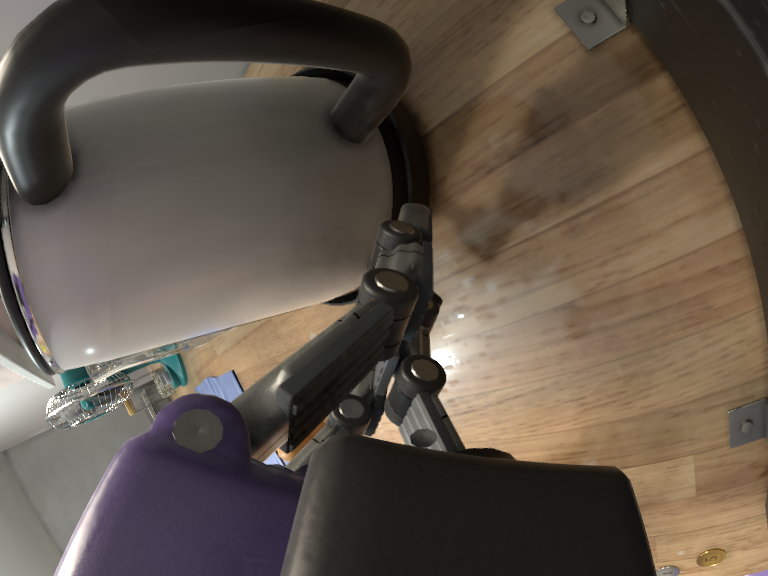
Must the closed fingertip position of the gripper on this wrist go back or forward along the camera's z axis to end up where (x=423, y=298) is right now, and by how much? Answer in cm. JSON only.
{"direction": "back", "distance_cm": 6.0}

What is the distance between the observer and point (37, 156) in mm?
56

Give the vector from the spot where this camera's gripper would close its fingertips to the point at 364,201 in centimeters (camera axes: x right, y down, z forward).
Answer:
(-1.6, -4.6, 1.8)

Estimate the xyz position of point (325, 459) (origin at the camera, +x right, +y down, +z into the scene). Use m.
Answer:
(-0.004, 0.012, 0.023)

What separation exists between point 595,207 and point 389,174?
111 mm

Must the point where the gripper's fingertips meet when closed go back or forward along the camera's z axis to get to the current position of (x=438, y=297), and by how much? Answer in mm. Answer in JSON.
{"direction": "forward", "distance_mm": 26}

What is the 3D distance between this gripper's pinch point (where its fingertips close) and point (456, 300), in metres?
0.079

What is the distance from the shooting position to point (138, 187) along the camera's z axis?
0.098m

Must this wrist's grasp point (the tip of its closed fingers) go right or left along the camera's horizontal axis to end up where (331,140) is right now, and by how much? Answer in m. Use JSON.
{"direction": "left", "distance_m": 0.031}

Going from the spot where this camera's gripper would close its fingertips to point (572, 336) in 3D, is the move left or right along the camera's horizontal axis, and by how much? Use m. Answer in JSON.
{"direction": "right", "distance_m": 0.102}

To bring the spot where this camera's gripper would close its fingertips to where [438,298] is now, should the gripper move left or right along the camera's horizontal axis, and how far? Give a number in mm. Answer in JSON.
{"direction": "right", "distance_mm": 22}

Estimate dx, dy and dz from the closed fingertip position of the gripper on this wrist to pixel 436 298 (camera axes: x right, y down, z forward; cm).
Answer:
(2.1, 0.3, 2.6)

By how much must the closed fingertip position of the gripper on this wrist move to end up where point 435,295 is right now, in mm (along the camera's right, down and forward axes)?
(21, 1, 27)

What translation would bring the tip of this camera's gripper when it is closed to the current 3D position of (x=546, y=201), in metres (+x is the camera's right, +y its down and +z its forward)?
(0.080, -0.048, 0.013)

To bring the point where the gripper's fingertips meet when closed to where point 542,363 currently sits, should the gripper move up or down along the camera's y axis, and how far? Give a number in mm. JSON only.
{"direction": "down", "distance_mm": 44}

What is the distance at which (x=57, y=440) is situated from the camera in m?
1.998

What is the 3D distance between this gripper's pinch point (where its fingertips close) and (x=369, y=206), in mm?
51

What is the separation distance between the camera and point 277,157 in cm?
13.6
